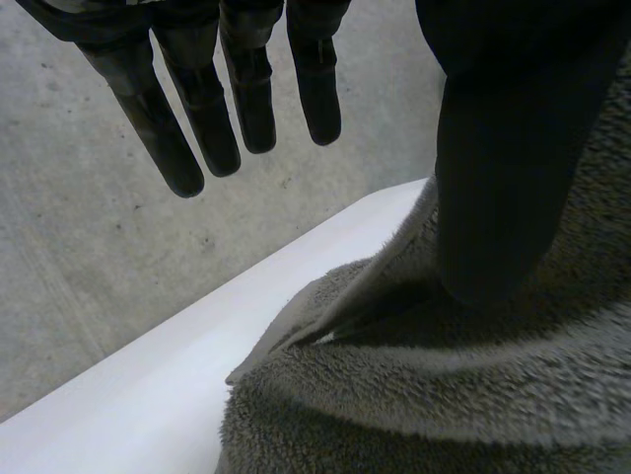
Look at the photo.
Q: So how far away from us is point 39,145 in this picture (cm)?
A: around 49.5 cm
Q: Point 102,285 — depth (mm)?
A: around 526 mm
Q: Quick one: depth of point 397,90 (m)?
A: around 1.073 m
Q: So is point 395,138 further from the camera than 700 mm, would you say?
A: yes
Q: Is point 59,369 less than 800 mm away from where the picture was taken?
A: yes
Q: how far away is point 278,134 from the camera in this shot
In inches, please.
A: around 30.1 in
